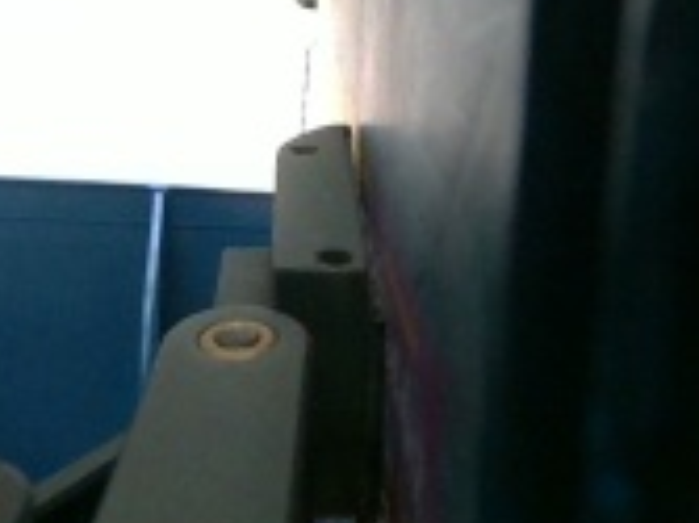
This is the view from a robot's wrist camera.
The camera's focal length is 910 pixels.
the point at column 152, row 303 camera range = 8.7 in
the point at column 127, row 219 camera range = 10.9 in
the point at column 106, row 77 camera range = 63.0 in
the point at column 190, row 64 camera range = 64.6 in
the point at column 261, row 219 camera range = 11.2 in
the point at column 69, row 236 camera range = 10.9 in
